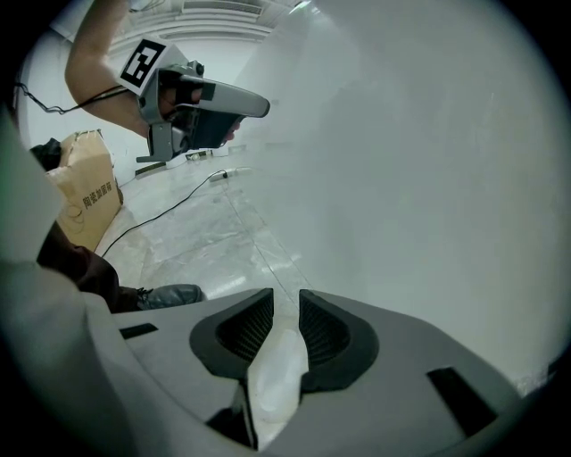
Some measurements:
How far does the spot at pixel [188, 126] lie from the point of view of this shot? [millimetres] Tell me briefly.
About 141 mm.
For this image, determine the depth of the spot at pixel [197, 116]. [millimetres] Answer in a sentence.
The spot at pixel [197, 116] sits about 135 mm away.
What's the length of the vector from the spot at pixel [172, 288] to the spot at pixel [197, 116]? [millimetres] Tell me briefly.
About 365 mm.
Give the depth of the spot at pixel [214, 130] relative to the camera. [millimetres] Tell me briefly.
Roughly 158 mm.
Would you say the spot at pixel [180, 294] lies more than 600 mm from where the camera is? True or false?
false
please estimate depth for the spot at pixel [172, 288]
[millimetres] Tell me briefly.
Somewhere near 253 mm.
